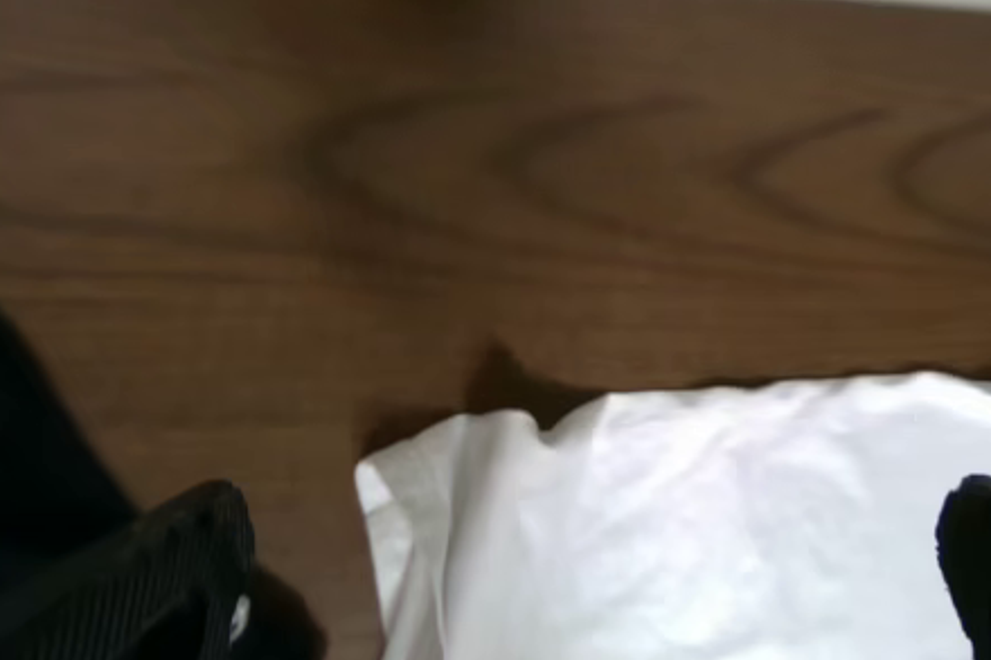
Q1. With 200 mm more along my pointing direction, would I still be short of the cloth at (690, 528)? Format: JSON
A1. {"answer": false}

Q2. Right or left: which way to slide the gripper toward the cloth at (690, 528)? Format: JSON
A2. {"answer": "right"}

